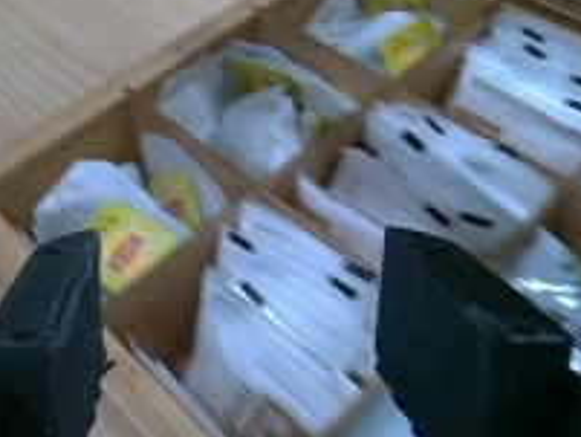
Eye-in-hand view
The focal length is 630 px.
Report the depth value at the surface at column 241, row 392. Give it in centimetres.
18.1 centimetres, roughly.
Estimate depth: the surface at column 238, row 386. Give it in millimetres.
The camera is 181 millimetres from the surface at column 238, row 386.
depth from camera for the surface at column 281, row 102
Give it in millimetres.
Close to 235 millimetres.
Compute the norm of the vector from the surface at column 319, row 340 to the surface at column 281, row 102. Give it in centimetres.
It's about 9.6 centimetres.
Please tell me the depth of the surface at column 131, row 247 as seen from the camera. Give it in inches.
8.2 inches from the camera.
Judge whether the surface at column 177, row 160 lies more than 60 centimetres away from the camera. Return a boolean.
False
